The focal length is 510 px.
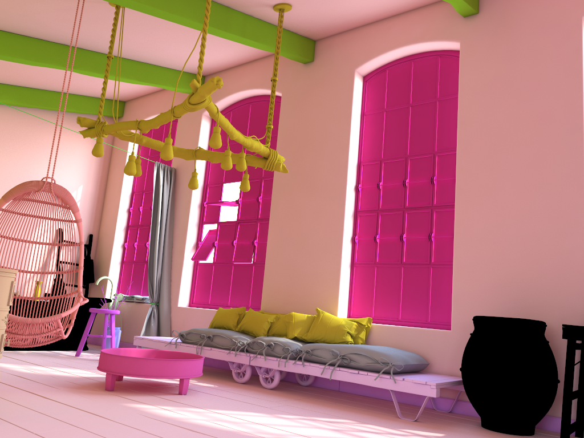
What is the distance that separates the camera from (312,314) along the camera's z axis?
558 cm

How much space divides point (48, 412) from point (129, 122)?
2394 mm

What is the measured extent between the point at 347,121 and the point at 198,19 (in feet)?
6.50

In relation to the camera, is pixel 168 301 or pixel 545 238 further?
pixel 168 301

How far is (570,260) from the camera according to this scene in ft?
13.6

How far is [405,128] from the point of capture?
5.58 m

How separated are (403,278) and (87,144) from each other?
231 inches

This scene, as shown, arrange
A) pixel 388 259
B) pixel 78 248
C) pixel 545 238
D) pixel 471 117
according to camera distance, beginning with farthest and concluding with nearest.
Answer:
pixel 78 248
pixel 388 259
pixel 471 117
pixel 545 238

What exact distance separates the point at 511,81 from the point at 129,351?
4365mm

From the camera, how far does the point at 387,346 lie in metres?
4.97

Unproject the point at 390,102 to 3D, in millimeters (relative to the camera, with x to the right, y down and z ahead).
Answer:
(1127, -1388, 5760)

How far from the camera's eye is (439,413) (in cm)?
436

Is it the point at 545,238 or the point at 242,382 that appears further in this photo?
the point at 242,382

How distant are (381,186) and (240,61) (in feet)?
9.34

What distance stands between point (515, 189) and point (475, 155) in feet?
1.66

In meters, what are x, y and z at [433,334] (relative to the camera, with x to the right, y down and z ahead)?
(1.32, 1.02, 4.72)

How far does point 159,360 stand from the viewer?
400 centimetres

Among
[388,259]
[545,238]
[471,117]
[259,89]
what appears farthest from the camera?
[259,89]

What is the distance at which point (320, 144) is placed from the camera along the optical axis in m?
5.98

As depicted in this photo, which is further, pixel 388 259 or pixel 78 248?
pixel 78 248

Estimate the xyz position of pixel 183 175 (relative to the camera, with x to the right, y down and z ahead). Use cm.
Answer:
(-160, -73, 744)

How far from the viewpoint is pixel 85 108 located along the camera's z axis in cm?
824

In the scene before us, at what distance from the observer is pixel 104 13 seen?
5.09 meters
